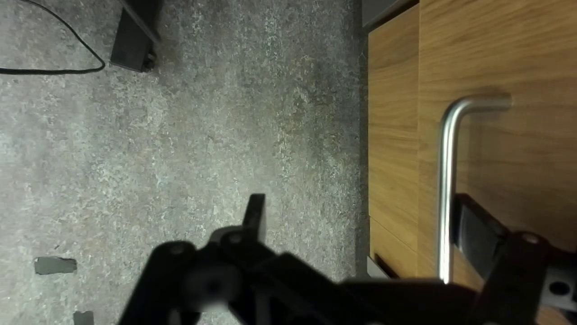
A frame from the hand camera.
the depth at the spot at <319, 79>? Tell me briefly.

From the viewpoint of this photo, the spot at <319, 79> is 0.880m away.

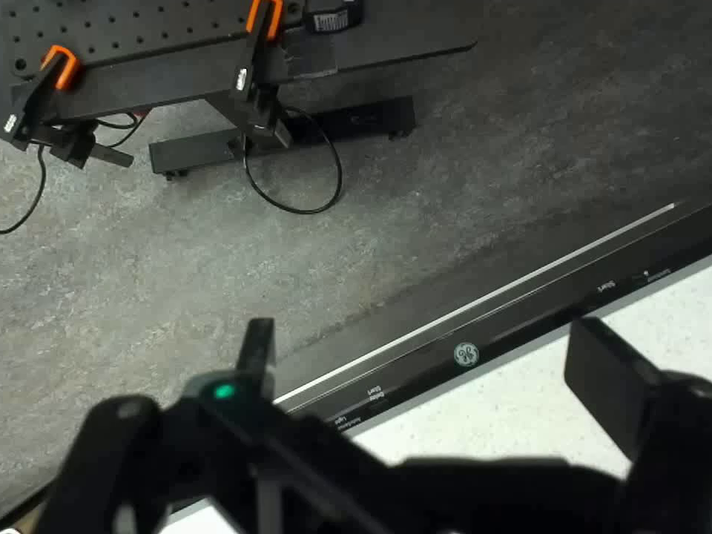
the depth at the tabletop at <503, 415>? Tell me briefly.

From the viewpoint of this photo, the tabletop at <503, 415> is 0.454m away.

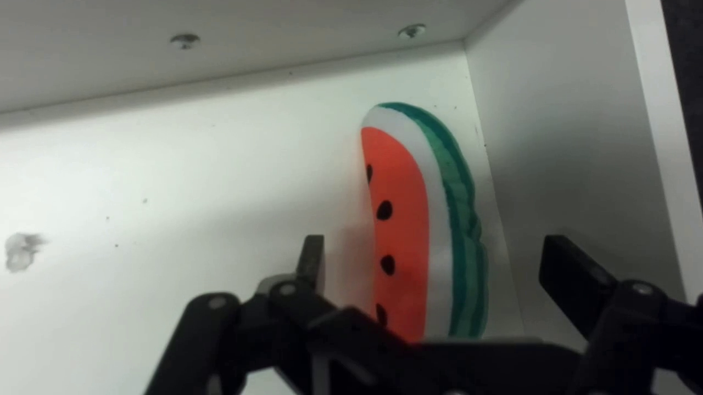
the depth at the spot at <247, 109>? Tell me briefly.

From the viewpoint of this photo, the spot at <247, 109> is 0.190m away.

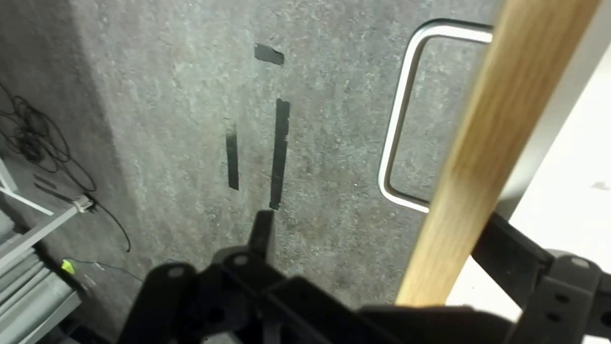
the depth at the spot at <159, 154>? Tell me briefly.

From the viewpoint of this photo, the spot at <159, 154> is 1.587m away.

